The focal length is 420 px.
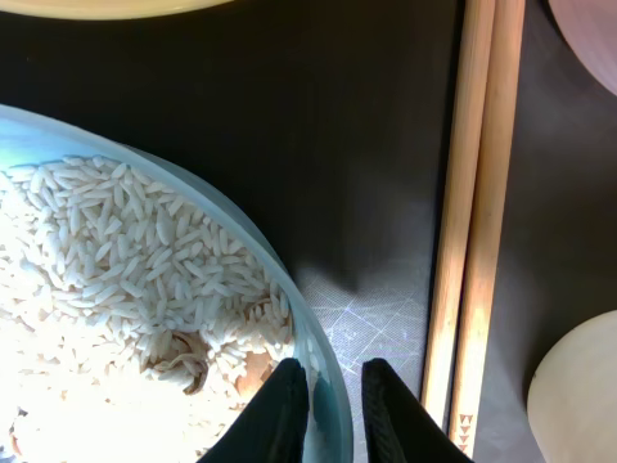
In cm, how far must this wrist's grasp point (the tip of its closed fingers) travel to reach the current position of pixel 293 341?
1.6

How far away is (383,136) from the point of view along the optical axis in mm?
103

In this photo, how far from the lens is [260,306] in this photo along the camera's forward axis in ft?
0.354

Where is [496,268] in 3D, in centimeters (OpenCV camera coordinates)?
(5.3, 1.0, 11.4)

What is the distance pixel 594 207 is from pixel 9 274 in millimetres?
152

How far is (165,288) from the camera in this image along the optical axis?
0.108 meters

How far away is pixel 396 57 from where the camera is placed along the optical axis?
0.097 m

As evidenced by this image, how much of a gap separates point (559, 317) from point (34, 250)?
5.62 inches

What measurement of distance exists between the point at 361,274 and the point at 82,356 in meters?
0.076

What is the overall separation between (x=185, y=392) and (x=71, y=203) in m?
0.056

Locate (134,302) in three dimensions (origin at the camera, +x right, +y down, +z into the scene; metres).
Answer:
(-0.044, 0.018, 0.108)

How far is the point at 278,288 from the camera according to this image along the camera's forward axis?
107 mm

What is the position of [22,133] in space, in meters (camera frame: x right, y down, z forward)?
(-0.061, -0.021, 0.092)

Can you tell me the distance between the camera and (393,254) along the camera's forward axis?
11.2 cm

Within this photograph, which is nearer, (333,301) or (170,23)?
(170,23)

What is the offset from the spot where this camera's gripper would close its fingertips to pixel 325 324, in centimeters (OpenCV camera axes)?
(0.1, -0.8, 2.3)

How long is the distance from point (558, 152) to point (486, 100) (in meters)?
0.024

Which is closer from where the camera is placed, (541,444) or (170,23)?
(170,23)

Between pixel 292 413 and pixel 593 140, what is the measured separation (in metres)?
0.099

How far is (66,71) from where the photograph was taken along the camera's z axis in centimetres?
9.8

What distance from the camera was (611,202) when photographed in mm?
108

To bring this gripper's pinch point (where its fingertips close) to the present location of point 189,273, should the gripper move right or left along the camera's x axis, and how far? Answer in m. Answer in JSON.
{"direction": "left", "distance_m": 0.034}

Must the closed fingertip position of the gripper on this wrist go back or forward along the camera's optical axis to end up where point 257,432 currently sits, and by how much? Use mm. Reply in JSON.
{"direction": "back", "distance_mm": 33}

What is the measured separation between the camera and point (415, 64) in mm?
98
